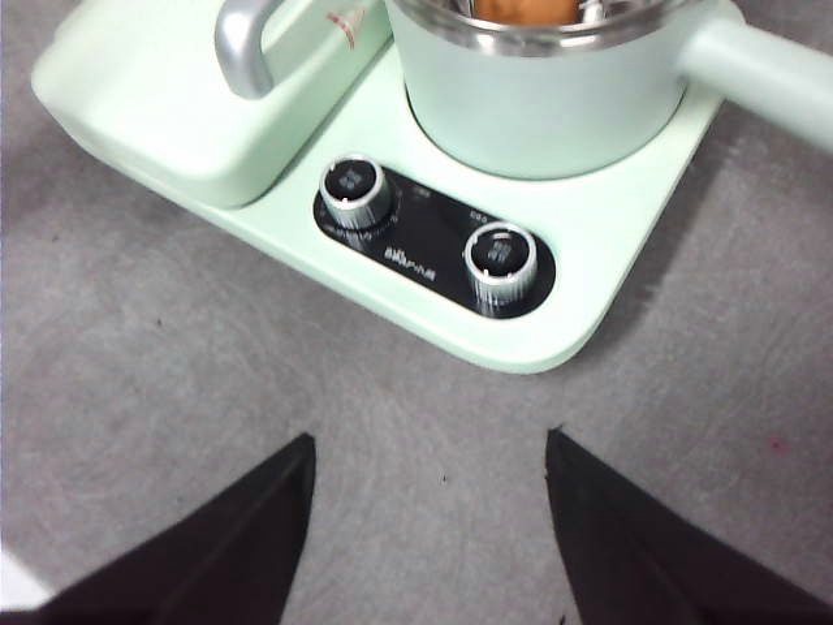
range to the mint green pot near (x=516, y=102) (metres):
0.256
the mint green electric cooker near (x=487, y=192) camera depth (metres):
0.305
